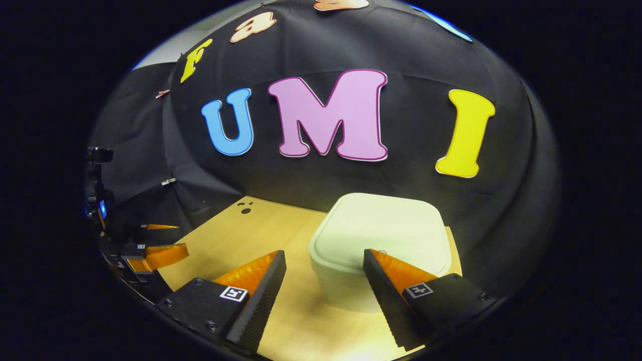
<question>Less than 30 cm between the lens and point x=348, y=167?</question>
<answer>No</answer>
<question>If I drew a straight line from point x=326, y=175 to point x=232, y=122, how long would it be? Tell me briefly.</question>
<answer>Close to 43.8 cm.</answer>
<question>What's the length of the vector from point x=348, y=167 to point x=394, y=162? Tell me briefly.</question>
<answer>I get 14.4 cm.</answer>
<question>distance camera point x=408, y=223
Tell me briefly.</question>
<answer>Roughly 22.7 cm.</answer>
